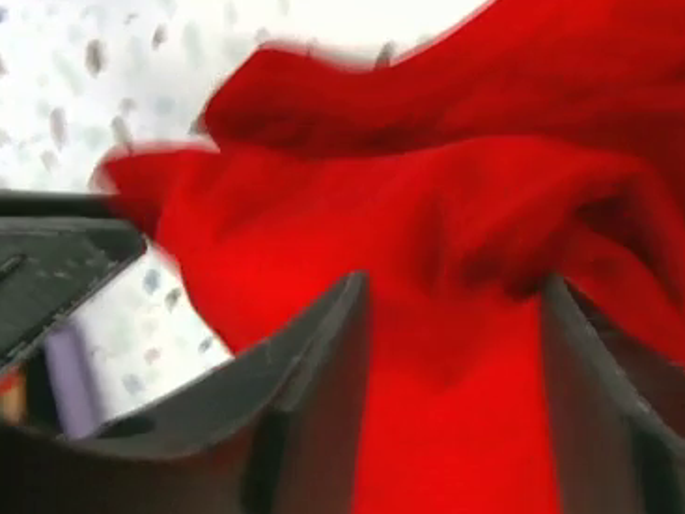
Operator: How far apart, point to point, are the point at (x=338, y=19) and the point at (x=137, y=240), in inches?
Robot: 4.2
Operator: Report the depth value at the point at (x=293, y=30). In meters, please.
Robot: 0.294
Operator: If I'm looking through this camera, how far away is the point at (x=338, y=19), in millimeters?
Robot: 275
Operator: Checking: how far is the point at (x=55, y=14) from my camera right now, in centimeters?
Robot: 42.6
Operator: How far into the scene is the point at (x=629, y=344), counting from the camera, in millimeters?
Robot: 98
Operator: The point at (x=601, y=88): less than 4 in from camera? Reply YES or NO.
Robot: NO
